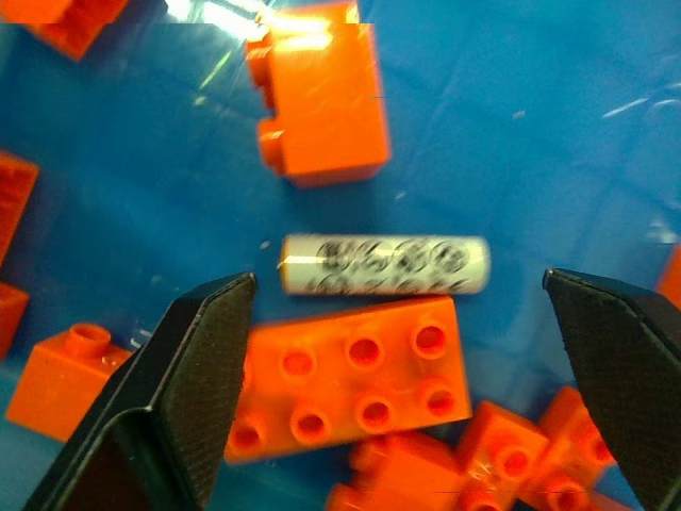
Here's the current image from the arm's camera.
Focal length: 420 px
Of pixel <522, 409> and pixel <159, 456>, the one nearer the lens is pixel <159, 456>.
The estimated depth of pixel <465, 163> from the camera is 4.6 in.
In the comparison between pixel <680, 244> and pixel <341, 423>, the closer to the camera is pixel <341, 423>.
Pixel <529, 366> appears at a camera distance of 4.8 in.
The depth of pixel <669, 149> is 4.9 in.
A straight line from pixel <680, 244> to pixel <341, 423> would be 4.5 in long.
